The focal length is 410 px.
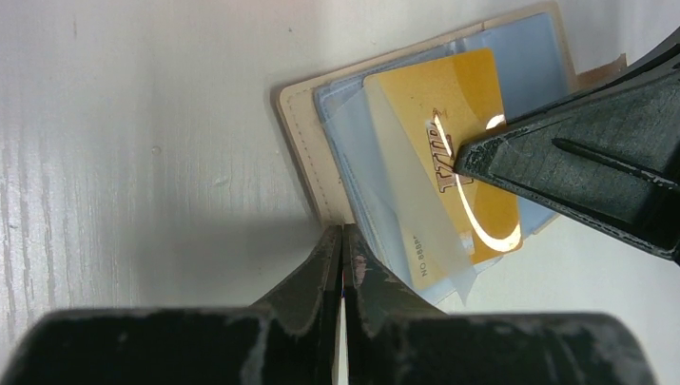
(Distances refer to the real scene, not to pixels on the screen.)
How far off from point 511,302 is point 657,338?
158 mm

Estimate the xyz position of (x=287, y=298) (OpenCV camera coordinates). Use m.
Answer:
(-0.010, 0.021, 0.082)

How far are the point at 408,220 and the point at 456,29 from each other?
0.282ft

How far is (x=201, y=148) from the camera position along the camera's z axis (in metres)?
0.13

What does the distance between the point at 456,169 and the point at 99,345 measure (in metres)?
0.15

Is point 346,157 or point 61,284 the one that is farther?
point 346,157

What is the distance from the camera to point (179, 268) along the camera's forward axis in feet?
0.43

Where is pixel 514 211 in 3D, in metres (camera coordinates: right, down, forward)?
(0.078, 0.008, 0.180)

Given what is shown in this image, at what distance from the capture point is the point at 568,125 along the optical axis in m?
0.15

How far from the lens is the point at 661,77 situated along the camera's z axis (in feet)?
0.43

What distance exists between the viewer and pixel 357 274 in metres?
0.10

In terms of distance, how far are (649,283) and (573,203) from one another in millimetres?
171

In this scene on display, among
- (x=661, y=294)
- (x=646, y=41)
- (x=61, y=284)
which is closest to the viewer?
(x=61, y=284)

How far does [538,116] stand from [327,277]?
0.11 meters

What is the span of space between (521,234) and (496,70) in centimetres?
7.9

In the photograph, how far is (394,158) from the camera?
0.16 m

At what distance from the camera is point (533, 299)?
8.29 inches

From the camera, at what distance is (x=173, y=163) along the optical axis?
0.13 m

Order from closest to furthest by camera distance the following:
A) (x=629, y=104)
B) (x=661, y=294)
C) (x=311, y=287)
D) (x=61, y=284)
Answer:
1. (x=311, y=287)
2. (x=61, y=284)
3. (x=629, y=104)
4. (x=661, y=294)

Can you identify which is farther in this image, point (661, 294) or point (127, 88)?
point (661, 294)

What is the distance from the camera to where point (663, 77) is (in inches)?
5.14

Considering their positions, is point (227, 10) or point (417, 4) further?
point (417, 4)

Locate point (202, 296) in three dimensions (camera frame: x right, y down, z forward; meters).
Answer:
(-0.044, 0.033, 0.134)
